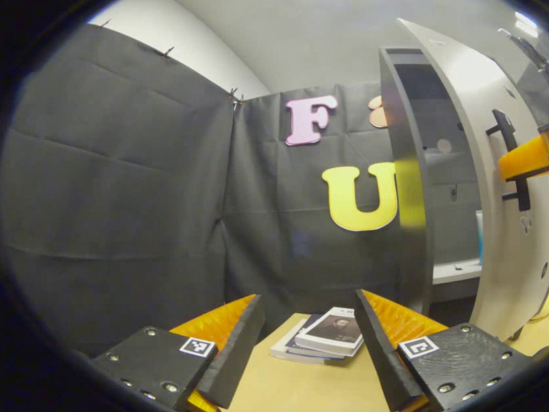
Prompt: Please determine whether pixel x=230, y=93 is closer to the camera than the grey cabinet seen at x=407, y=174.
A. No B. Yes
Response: A. No

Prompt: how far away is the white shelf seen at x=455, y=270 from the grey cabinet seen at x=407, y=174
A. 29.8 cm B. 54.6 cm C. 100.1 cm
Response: A. 29.8 cm

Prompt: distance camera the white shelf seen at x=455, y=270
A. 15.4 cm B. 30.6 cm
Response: B. 30.6 cm

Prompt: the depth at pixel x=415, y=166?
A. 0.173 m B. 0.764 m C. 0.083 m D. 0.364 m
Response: D. 0.364 m

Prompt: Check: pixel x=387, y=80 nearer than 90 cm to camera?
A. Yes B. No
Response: A. Yes

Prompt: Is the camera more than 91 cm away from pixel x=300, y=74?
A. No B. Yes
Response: B. Yes

